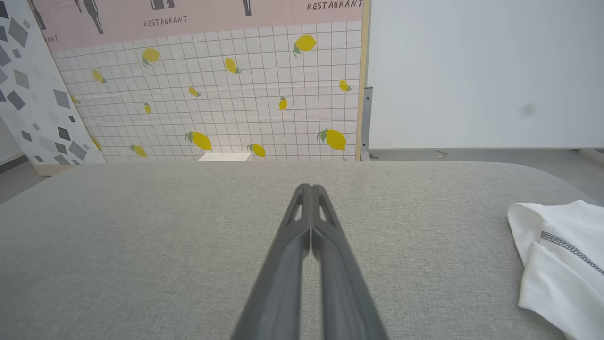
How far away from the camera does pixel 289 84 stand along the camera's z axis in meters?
0.868

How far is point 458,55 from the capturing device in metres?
0.911

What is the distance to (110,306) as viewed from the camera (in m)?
0.220

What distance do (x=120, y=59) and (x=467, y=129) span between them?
1.496m

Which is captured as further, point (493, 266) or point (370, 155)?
point (370, 155)

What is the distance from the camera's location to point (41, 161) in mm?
1270

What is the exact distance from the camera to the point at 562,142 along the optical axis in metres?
1.011

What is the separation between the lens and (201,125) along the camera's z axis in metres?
1.001

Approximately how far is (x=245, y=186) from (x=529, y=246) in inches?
14.52

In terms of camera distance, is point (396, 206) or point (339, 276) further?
point (396, 206)

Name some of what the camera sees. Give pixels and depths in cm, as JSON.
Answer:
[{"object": "garment", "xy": [556, 255], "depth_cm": 21.2}]

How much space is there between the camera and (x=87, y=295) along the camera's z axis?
0.229 meters

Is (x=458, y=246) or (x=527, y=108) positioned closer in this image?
(x=458, y=246)

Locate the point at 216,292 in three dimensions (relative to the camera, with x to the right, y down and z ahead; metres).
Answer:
(-0.084, 0.120, 0.226)

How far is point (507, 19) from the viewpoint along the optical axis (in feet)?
2.720

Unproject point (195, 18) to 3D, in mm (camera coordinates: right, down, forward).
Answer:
(-371, -525, 791)

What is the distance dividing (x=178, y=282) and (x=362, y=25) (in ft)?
2.764

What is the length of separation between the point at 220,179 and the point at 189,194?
2.29 inches
